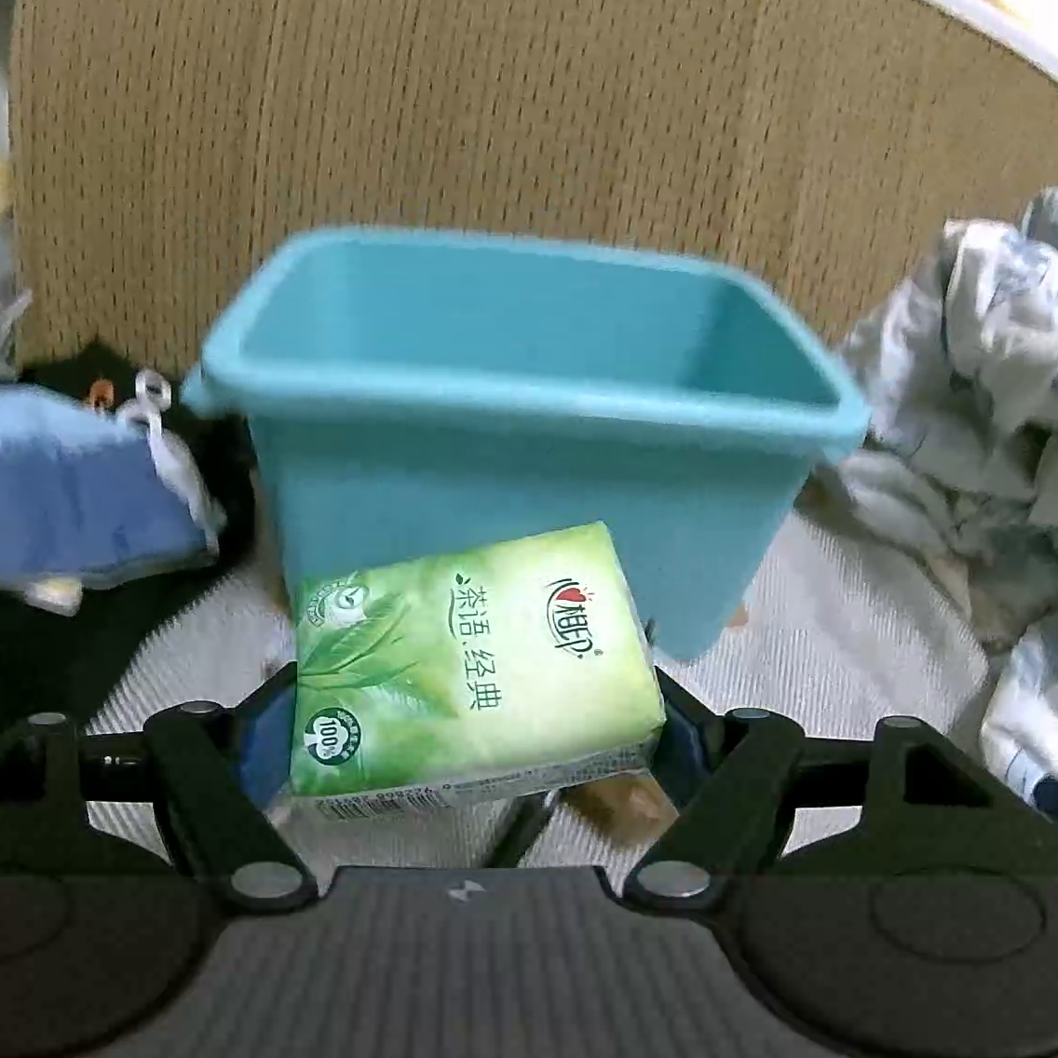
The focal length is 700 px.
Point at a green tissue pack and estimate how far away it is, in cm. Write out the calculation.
Pixel: (493, 672)
Opposite edges: (297, 712), (645, 641)
Size in pixels = √((645 - 297)² + (712 - 641)²) = 355 px
True size ≈ 6.6 cm
Distance = focal length × true size / size in pixels = 700 × 6.6 / 355 = 13.0 cm
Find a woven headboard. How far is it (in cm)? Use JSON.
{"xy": [235, 71], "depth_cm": 37.6}
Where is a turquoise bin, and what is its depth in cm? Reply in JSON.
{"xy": [431, 390], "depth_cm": 22.4}
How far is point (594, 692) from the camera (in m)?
0.121
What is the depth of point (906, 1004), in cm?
3.7
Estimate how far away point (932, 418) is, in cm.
36.6
